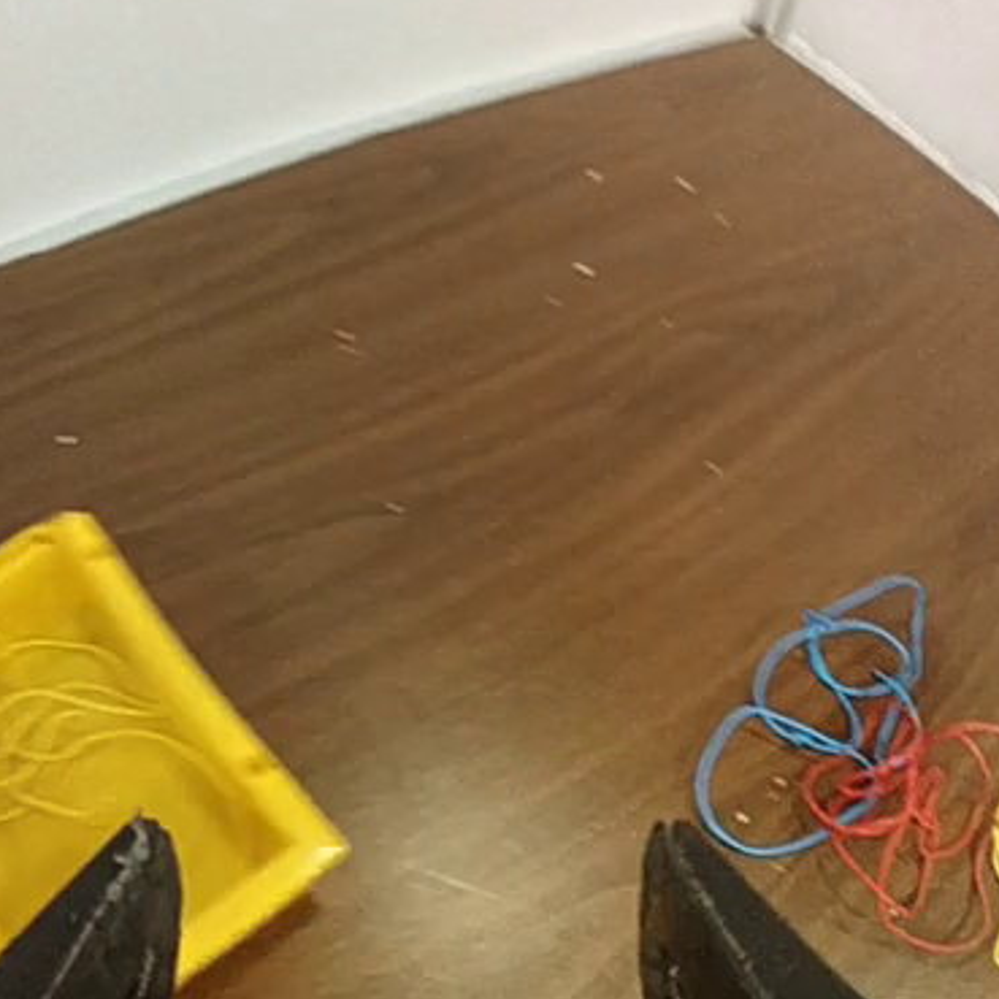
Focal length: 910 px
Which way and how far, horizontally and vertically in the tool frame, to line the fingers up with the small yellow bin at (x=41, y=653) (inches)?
Left: 5.6 in, then down: 5.5 in.

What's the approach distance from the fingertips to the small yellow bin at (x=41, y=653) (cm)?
19.5 cm.

